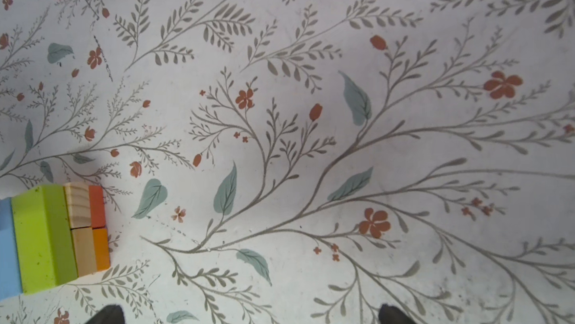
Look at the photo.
**To line up the gripper with the lime green block seen at 38,239, which way, right or left, should the gripper be moved in the camera's view?**
Left.

**Pulling the lime green block seen at 38,239 toward the side edge of the photo it's closest to: right or left?**
Left.

